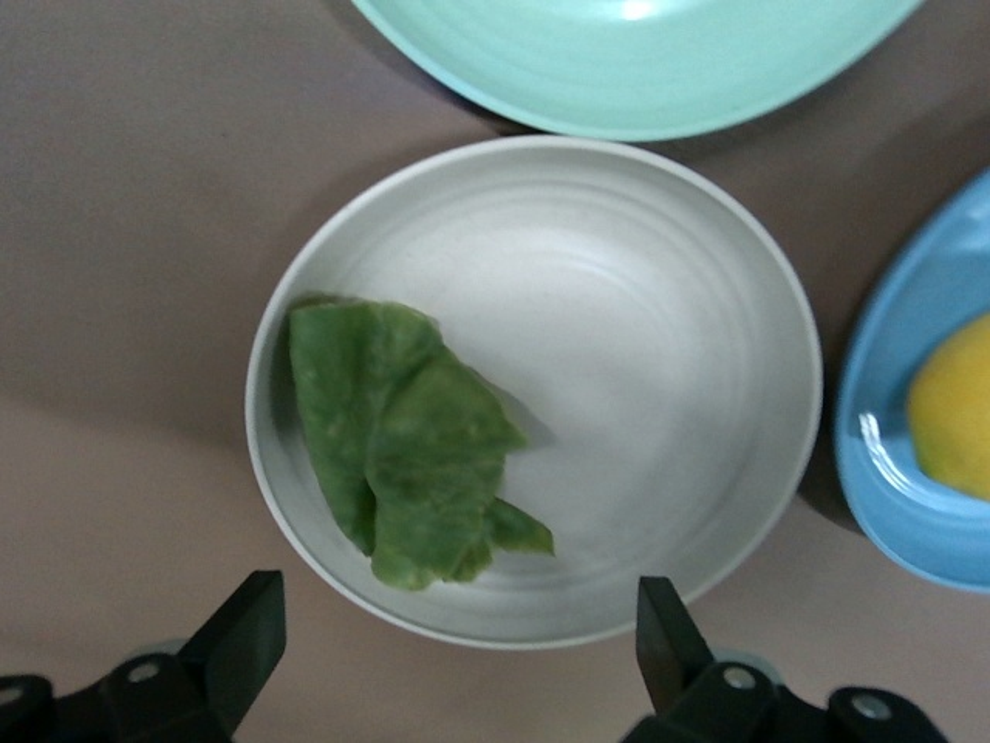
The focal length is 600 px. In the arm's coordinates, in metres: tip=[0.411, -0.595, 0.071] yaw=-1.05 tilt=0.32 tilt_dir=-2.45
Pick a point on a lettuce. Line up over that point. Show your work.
Lettuce: at (406, 446)
Where the gripper would land: (461, 497)
Error right in the picture ≈ -0.017 m
Error up in the picture ≈ 0.022 m
Picture right, in the arm's axes = (cos(yaw), sin(yaw)) = (cos(-1.05), sin(-1.05)) = (0.498, -0.867)
Picture up, in the arm's axes = (-sin(yaw), cos(yaw)) = (0.867, 0.498)
Move = error right * picture right + error up * picture up = -0.017 * (0.498, -0.867) + 0.022 * (0.867, 0.498) = (0.011, 0.026) m
Target = tip + move = (0.411, -0.595) + (0.011, 0.026) = (0.422, -0.569) m
Length of the move = sqrt(0.011^2 + 0.026^2) = 0.028 m
Already lined up (within 0.02 m)? 0.028 >= 0.02, so no
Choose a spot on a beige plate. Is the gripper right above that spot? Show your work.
Beige plate: at (665, 387)
Where the gripper would land: (461, 497)
Error right in the picture ≈ 0.077 m
Error up in the picture ≈ 0.028 m
Picture right, in the arm's axes = (cos(yaw), sin(yaw)) = (cos(-1.05), sin(-1.05)) = (0.498, -0.867)
Picture up, in the arm's axes = (-sin(yaw), cos(yaw)) = (0.867, 0.498)
Move = error right * picture right + error up * picture up = 0.077 * (0.498, -0.867) + 0.028 * (0.867, 0.498) = (0.063, -0.053) m
Target = tip + move = (0.411, -0.595) + (0.063, -0.053) = (0.474, -0.648) m
Length of the move = sqrt(0.063^2 + (-0.053)^2) = 0.082 m
Lined up (within 0.02 m)? 0.082 >= 0.02, so no
